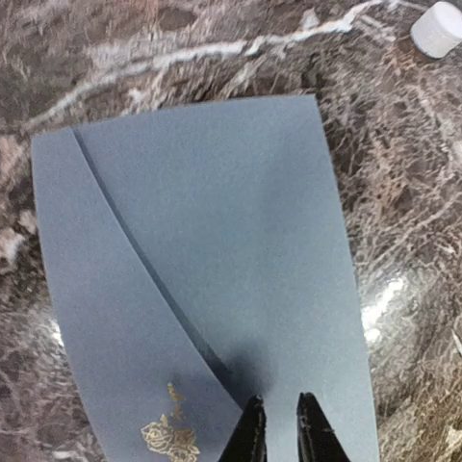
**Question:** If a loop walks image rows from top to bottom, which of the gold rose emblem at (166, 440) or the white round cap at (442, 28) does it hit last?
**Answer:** the gold rose emblem

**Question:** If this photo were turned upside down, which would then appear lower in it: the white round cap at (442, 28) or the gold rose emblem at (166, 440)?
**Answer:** the white round cap

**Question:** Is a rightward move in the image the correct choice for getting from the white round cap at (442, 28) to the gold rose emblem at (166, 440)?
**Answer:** no

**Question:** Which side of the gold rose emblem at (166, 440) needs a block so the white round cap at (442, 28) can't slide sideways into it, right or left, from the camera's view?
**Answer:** right

